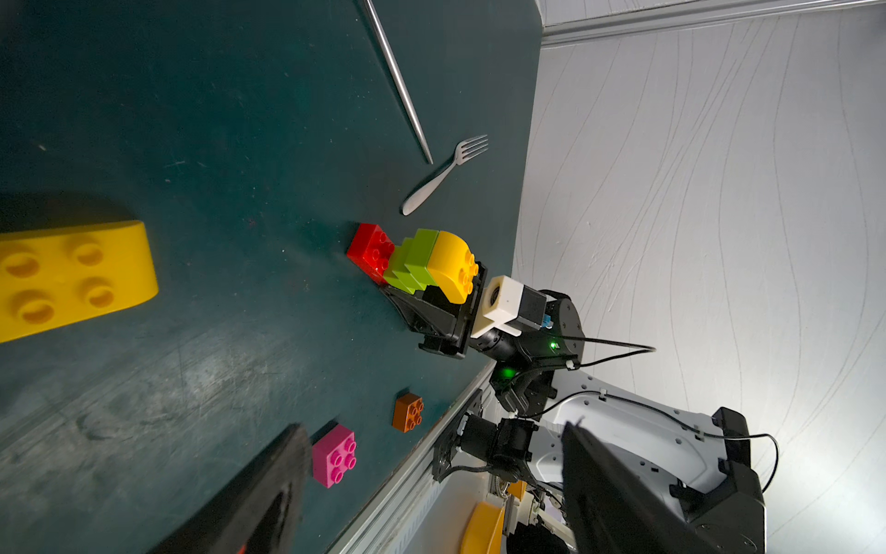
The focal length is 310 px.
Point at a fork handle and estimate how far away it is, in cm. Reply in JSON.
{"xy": [422, 193], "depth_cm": 35.1}
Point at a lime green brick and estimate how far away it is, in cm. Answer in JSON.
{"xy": [426, 237], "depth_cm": 24.2}
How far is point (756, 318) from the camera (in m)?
0.605
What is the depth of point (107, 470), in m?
0.149
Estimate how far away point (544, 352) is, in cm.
34.8
